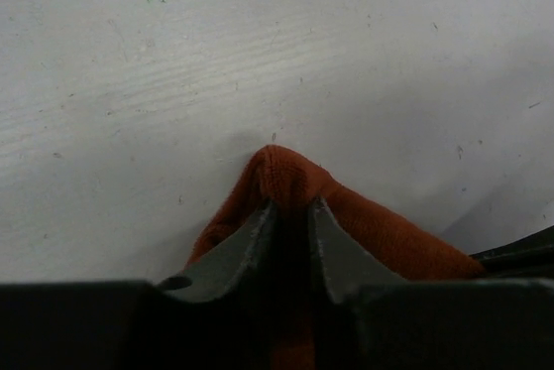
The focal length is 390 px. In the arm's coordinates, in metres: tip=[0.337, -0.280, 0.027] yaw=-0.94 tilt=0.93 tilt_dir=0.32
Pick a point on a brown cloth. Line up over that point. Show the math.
Brown cloth: at (278, 175)
Where the gripper would land: (296, 201)
Offset right in the picture ~ -0.010 m
Offset up in the picture ~ 0.011 m
Picture right, in the arm's axes = (cos(yaw), sin(yaw)) = (cos(-0.94), sin(-0.94)) = (0.590, -0.808)
Picture up, in the arm's axes = (-sin(yaw), cos(yaw)) = (0.808, 0.590)
Move = offset right * picture right + offset up * picture up = -0.010 * (0.590, -0.808) + 0.011 * (0.808, 0.590) = (0.003, 0.015) m
Target = tip + move = (0.337, -0.280) + (0.003, 0.015) = (0.340, -0.265) m
Distance to move = sqrt(0.003**2 + 0.015**2) = 0.015 m
Already lined up (within 0.02 m)? 0.015 < 0.02, so yes
